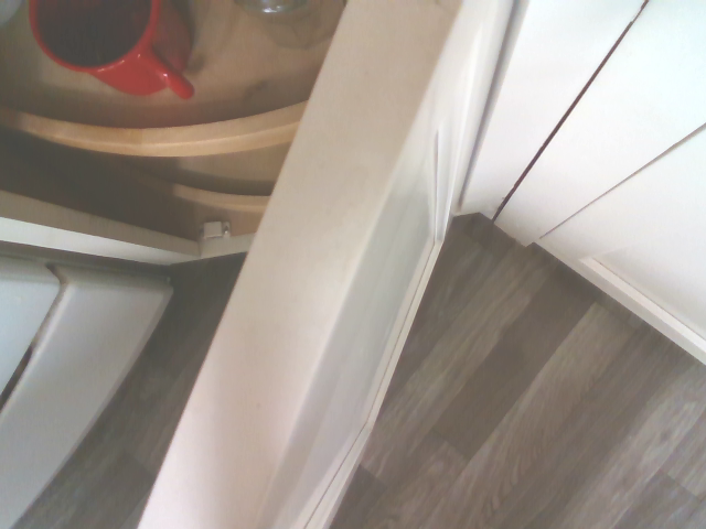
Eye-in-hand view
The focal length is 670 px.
<question>Need the closer of the spot at [665, 317] and the spot at [620, 345] to the camera. Use a full sentence.</question>
<answer>Measured from the camera, the closer of the spot at [665, 317] and the spot at [620, 345] is the spot at [665, 317].</answer>
<question>Estimate the true distance between the spot at [665, 317] and the spot at [279, 304]. Use a full sentence.</question>
<answer>The vector from the spot at [665, 317] to the spot at [279, 304] has a length of 720 mm.</answer>
<question>How far back is the spot at [646, 489] relative to the spot at [613, 144], as seen by the camera? Use a full sentence.</question>
<answer>The spot at [646, 489] is more remote from the camera than the spot at [613, 144] by 447 mm.</answer>
